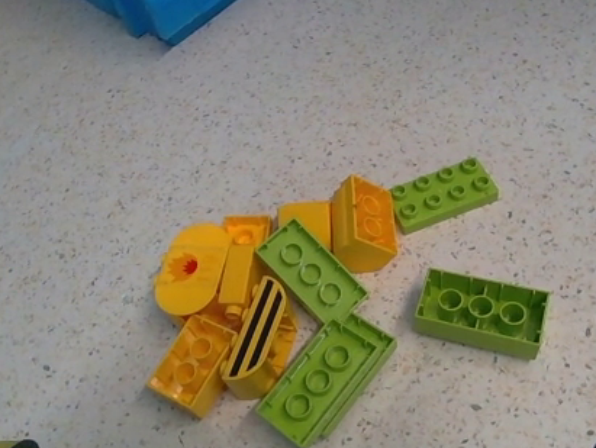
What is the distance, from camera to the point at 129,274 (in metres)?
0.377

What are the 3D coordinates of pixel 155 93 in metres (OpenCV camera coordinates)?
(-0.120, -0.109, 0.486)

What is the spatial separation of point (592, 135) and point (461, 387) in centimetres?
19.5

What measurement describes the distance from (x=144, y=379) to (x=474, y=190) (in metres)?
0.230

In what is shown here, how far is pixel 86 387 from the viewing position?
333 millimetres

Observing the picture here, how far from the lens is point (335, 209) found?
33.9 centimetres

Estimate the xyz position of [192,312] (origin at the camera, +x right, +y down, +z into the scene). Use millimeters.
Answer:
(-59, 49, 313)

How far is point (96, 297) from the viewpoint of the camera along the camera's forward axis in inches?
14.62

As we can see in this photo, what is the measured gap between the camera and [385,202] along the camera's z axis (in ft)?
1.143

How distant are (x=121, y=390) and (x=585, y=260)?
0.915 ft

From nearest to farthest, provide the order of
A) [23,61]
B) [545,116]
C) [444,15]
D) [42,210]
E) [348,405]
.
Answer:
[348,405], [545,116], [42,210], [444,15], [23,61]

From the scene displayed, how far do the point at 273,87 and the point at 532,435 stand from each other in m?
0.316

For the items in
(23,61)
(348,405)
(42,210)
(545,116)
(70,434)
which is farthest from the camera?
(23,61)

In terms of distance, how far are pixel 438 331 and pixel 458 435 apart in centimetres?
5.4

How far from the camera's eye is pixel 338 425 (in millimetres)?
289

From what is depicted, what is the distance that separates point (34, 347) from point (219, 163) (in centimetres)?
17.8

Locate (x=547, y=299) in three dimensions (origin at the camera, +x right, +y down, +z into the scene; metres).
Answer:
(0.128, 0.039, 0.284)

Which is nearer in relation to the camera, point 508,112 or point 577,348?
point 577,348

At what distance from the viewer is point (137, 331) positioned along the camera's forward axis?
0.349m

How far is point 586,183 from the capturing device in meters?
0.346

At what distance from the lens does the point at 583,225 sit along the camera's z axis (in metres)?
0.330

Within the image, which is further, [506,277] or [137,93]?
[137,93]

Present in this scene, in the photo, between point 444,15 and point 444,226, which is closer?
point 444,226
